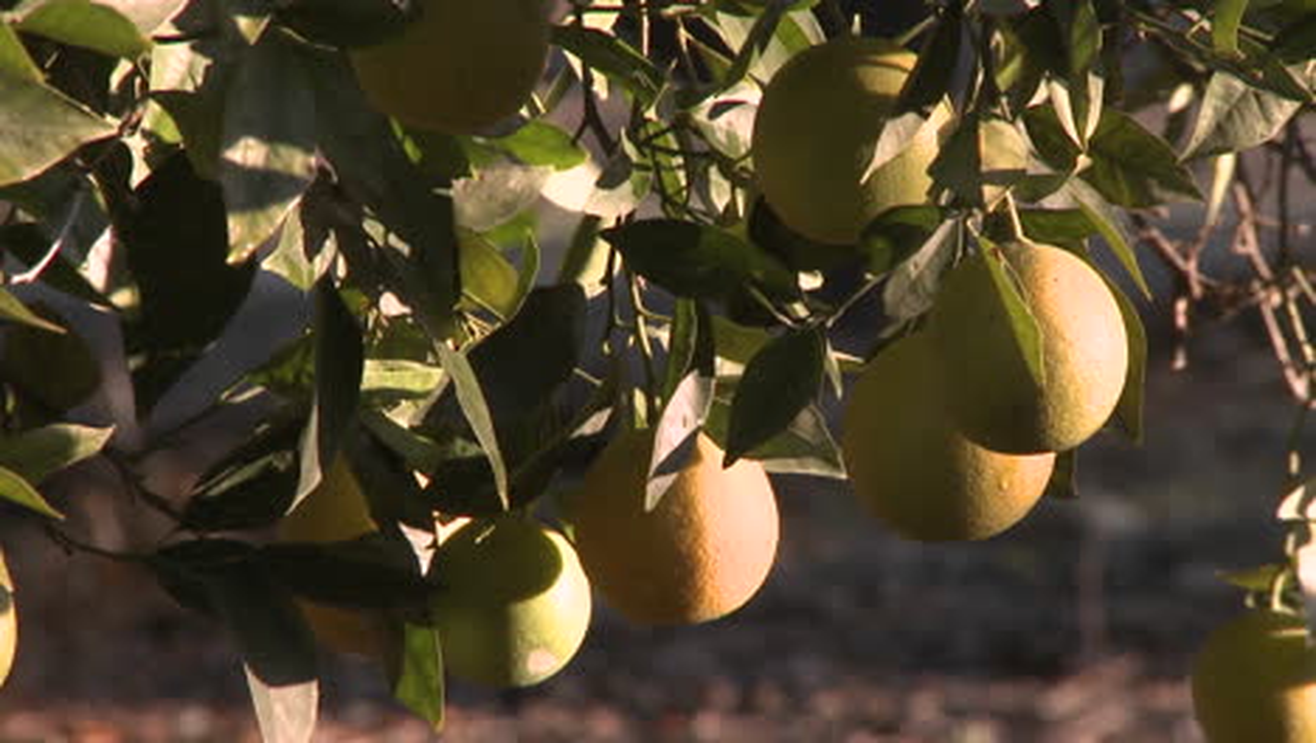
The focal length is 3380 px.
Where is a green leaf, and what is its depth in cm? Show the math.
Location: (389, 192)
Opposite edges: (316, 54), (456, 327)
Apparent size = sqrt((456 - 316)^2 + (327 - 54)^2) = 307 px
Real size: about 10.7 cm
Distance from the camera = focal length * real size / apparent size = 3380 * 10.7 / 307 = 117.8 cm
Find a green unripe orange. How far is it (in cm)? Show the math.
Location: (929, 457)
Opposite edges: (856, 384), (1008, 527)
Apparent size = sqrt((1008 - 856)^2 + (527 - 384)^2) = 209 px
Real size: about 7.7 cm
Distance from the camera = focal length * real size / apparent size = 3380 * 7.7 / 209 = 124.5 cm
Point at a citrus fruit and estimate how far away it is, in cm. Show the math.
Location: (999, 358)
Opposite edges: (1002, 246), (1058, 448)
Apparent size = sqrt((1058 - 1002)^2 + (448 - 246)^2) = 210 px
Real size: about 7.2 cm
Distance from the camera = focal length * real size / apparent size = 3380 * 7.2 / 210 = 115.9 cm
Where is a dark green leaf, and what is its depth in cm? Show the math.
Location: (265, 142)
Opposite edges: (243, 260), (279, 35)
Apparent size = sqrt((279 - 243)^2 + (260 - 35)^2) = 228 px
Real size: about 7.4 cm
Distance from the camera = focal length * real size / apparent size = 3380 * 7.4 / 228 = 109.7 cm
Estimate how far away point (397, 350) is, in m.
1.425
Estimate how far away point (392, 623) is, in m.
1.312
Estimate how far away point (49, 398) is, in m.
1.525
